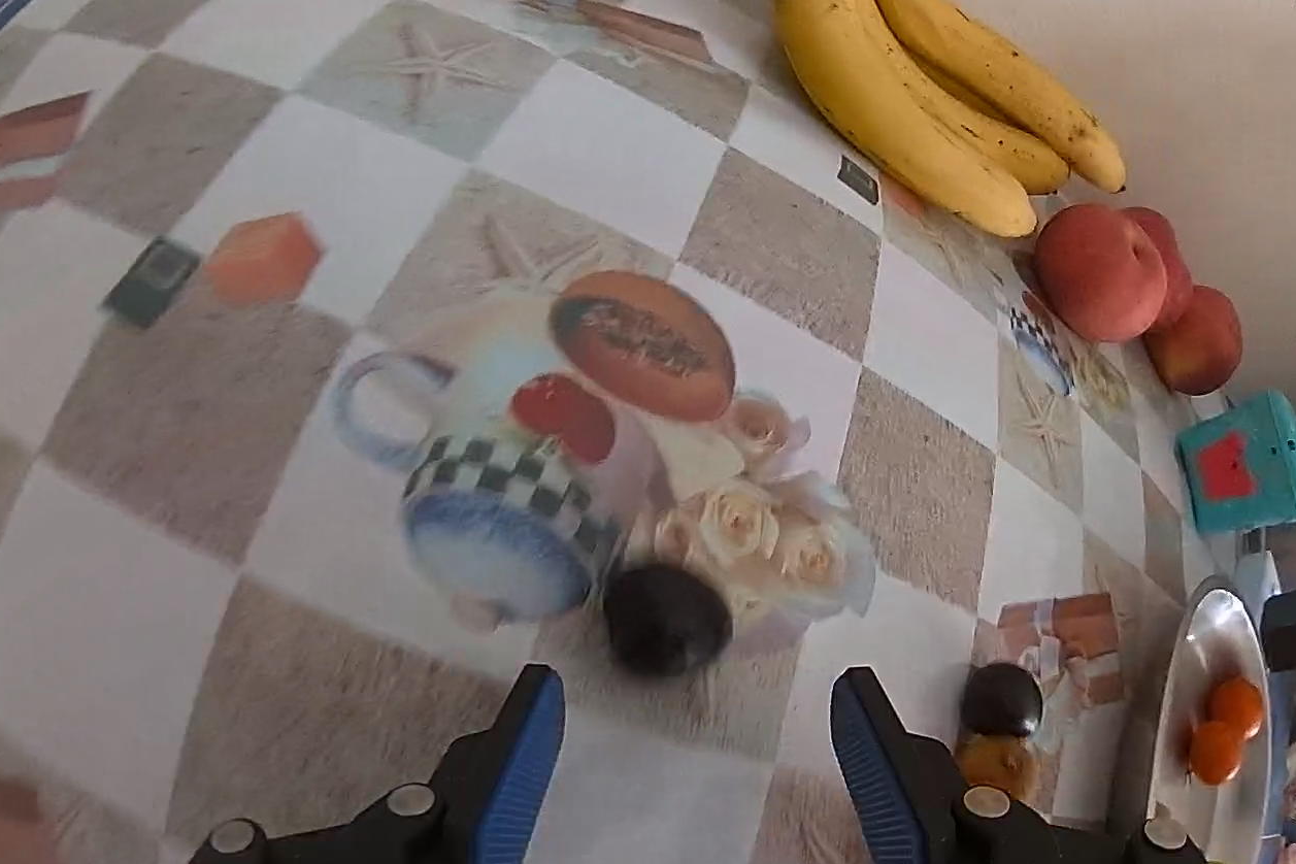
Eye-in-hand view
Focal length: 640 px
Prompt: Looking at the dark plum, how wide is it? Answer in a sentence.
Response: The true width of the dark plum is 1.1 inches.

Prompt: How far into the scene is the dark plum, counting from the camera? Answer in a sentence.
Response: The dark plum lies at roughly 5.3 inches from the camera.

